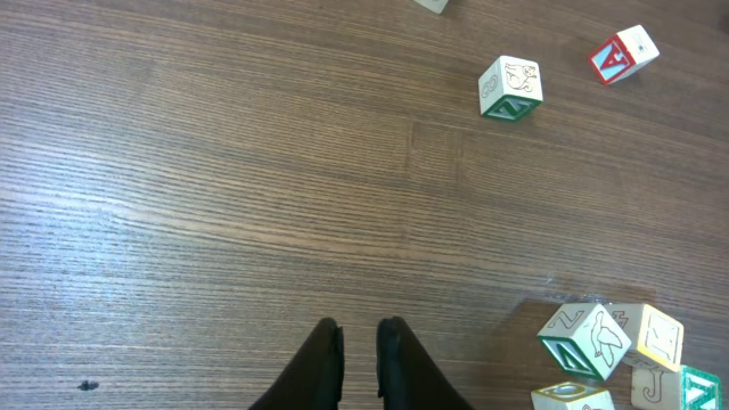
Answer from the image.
Approach-axis distance from fingertips to the bird at (606, 341), please. Report lengths in meters. Tell me briefly. 0.080 m from the fingertips.
How far are the pincers' tips from the dove cube at (583, 337)? Report lengths in meters. Tell me briefly. Approximately 0.166 m.
left or right for the bird at (606, 341)
Tell me briefly. Hmm, right.
How far above or below the gripper's pointing line is the bird at (606, 341) in the wrist camera image? Report lengths in meters. Tell me briefly. Should be 0.085 m down.
